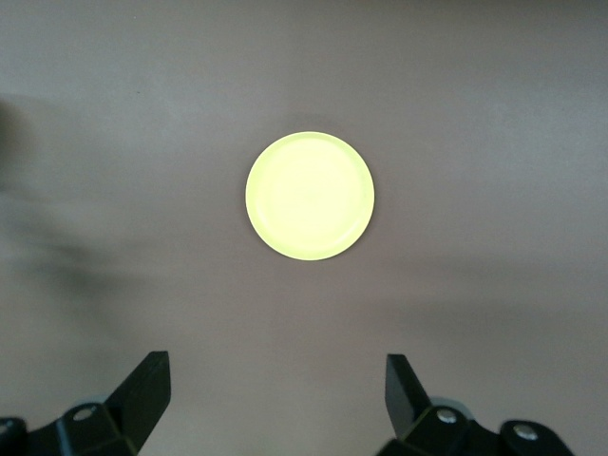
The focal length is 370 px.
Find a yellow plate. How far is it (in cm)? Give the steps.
Pixel: (309, 196)
Endpoints: (251, 167), (367, 225)
Size in the image = √((367 − 251)² + (225 − 167)²) = 130 px
Actual size ≈ 18.7 cm
Depth = focal length × actual size ÷ size in the image = 370 × 18.7 ÷ 130 = 53.2 cm
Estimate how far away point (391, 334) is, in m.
0.577
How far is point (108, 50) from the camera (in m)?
0.530
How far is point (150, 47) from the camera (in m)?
0.526
